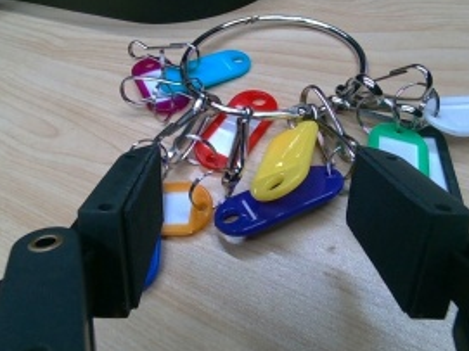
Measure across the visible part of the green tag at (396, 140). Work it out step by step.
True span ≈ 2.2 cm
Edges: (372, 128), (429, 157)
Span in the image = sqrt((429 - 372)^2 + (157 - 128)^2) = 64 px
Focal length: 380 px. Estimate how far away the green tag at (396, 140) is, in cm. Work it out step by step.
Distance = focal length * true span / span in the image = 380 * 2.2 / 64 = 13.1 cm
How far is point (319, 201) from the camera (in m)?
0.126
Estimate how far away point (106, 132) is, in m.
0.175
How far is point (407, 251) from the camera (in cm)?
7.4
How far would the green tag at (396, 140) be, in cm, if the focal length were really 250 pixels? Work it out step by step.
Distance = focal length * true span / span in the image = 250 * 2.2 / 64 = 8.6 cm
